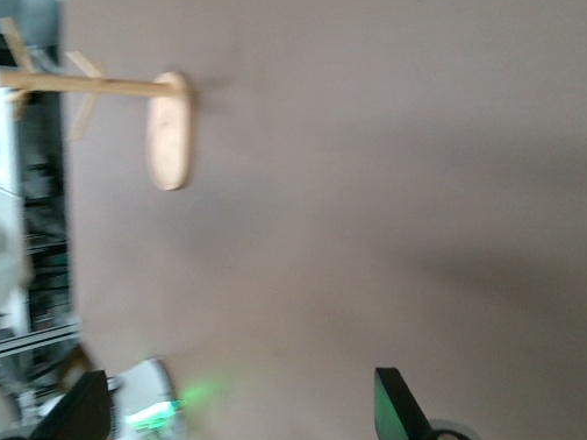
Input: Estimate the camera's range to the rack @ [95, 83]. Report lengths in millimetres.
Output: ~711 millimetres
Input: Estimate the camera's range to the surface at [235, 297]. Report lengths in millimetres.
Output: ~775 millimetres
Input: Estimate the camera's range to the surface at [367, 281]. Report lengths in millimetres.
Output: ~538 millimetres
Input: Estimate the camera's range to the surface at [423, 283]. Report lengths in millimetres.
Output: ~480 millimetres
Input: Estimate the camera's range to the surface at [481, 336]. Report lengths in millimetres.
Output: ~437 millimetres
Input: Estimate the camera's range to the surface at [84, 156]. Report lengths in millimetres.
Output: ~1347 millimetres
